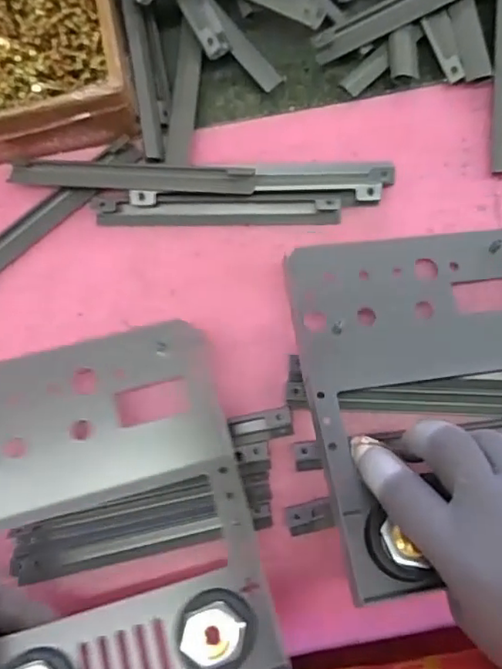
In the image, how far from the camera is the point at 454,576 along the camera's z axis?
0.785 ft

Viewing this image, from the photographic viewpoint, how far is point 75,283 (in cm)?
36.5

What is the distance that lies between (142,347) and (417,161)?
0.658ft

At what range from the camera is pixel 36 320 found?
0.367m

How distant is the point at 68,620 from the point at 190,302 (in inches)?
7.12

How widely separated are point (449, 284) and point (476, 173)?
0.252ft

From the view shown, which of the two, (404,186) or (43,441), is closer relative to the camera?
(43,441)

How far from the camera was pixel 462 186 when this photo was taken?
35.7 centimetres

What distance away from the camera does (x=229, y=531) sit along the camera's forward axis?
1.027 ft

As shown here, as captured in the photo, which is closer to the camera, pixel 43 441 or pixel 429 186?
pixel 43 441

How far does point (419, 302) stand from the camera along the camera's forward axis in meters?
0.330

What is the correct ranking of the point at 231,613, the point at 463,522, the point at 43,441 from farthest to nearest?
the point at 43,441 > the point at 231,613 > the point at 463,522

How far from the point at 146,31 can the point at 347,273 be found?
0.646 feet

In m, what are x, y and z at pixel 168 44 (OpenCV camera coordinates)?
(-0.051, -0.182, 0.378)

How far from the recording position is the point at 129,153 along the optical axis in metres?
0.371

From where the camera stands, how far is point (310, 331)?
0.315 meters

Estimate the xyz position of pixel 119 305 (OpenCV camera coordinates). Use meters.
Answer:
(-0.079, -0.017, 0.363)

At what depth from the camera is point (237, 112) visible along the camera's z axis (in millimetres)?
379

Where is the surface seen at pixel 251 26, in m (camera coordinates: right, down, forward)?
(0.001, -0.196, 0.381)

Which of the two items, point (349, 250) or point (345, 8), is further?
point (345, 8)

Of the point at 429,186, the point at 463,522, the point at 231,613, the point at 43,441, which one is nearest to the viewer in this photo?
the point at 463,522

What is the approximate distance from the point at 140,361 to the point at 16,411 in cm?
6.9

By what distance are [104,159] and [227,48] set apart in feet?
0.330
